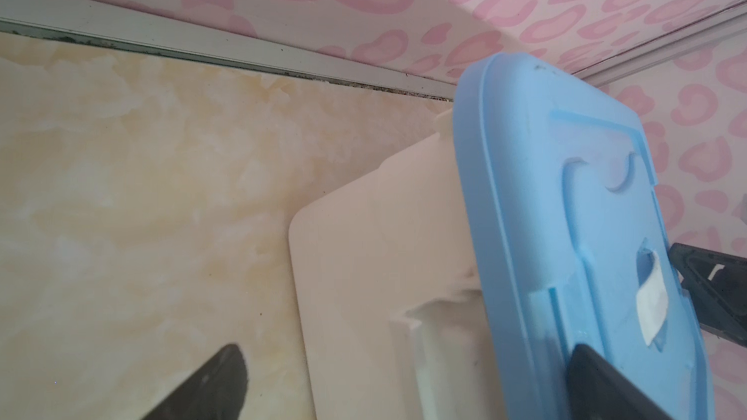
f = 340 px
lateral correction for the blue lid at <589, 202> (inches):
right by 3.2
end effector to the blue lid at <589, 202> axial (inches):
2.3
